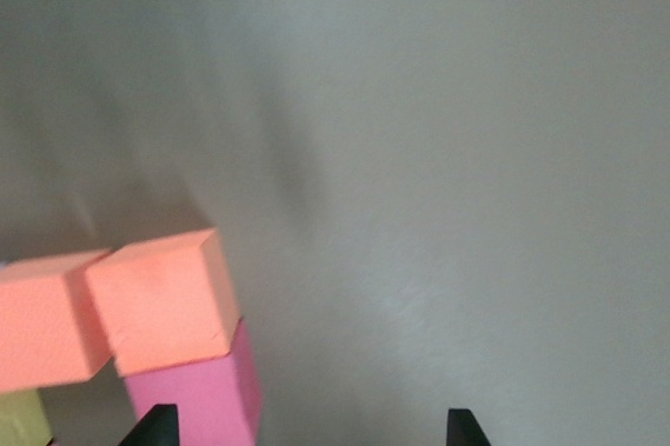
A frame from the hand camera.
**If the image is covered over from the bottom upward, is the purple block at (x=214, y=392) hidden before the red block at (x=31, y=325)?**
yes

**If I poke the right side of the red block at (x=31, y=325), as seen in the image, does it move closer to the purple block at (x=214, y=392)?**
no

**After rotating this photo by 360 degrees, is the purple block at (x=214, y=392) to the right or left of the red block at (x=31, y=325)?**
right

